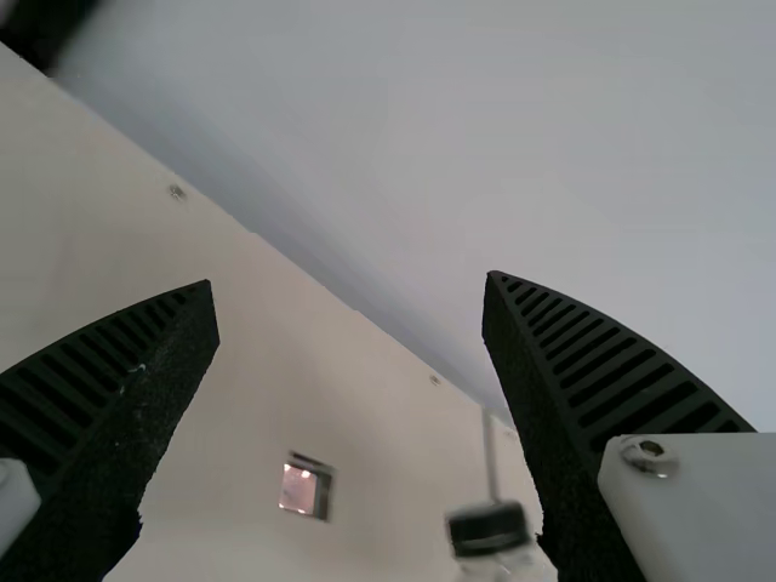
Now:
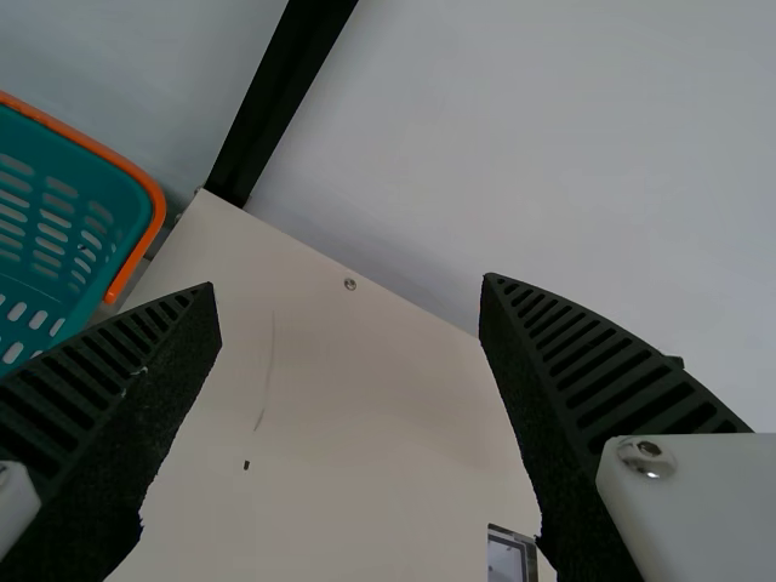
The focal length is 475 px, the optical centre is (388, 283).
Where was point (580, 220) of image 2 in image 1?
[416, 163]
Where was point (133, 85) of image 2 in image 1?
out of view
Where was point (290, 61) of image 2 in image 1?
out of view
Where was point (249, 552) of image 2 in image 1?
out of view
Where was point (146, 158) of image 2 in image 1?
out of view
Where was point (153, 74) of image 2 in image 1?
out of view
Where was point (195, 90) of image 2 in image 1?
out of view
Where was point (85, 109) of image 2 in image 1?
out of view
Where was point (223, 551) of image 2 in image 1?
out of view
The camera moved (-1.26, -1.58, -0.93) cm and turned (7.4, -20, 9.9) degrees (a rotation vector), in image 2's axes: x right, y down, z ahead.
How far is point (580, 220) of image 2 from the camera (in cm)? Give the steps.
Match in image 1: (416, 163)
Lens distortion: small
Without the rotation = (416, 163) rotated by (-7.4, 20, -9.9) degrees = (572, 202)
Disparity in y = 202 - 220 = -18 px
Pixels from centre = 202 - 283 = -81 px
Depth = (focal length · move down - pixels from centre · move ahead) / disparity = (475 · (-1.58) - (-81) · (-0.93)) / (-18) = (-750.5 - 75.33) / (-18) = -825.83 / (-18) = 45.9 cm
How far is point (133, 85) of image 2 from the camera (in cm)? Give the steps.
Match in image 1: out of view, so can't triangulate
Estimated depth ≈ 42.8 cm
